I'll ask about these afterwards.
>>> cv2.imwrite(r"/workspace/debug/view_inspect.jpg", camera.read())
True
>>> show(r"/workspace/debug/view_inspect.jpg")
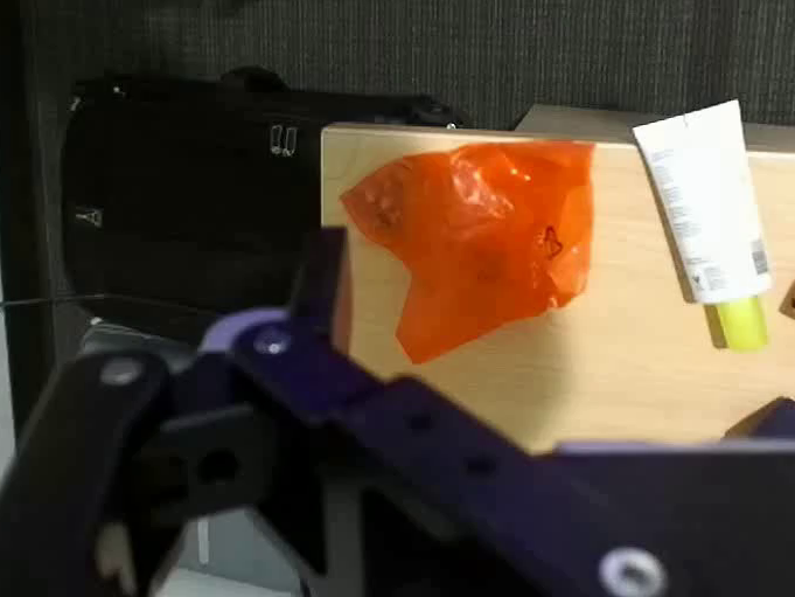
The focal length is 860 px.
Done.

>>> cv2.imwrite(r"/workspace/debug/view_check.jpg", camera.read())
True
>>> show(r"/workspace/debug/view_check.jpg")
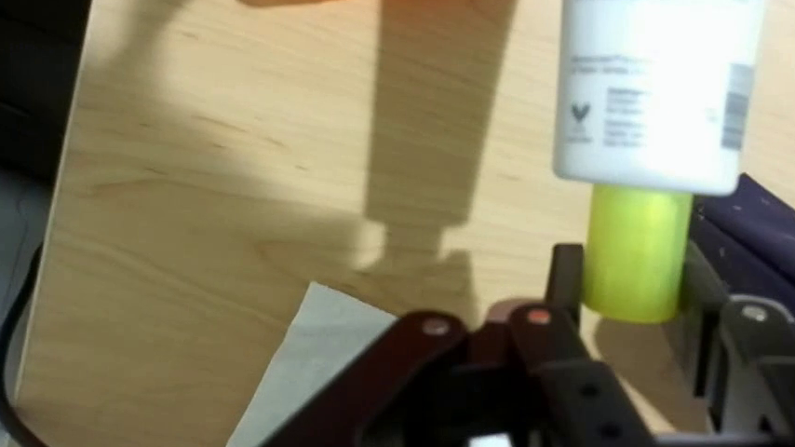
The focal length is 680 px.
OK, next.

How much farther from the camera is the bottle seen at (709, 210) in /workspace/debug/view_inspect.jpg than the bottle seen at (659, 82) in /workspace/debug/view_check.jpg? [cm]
29.8
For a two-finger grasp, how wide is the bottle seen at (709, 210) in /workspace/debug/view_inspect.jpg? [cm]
4.5
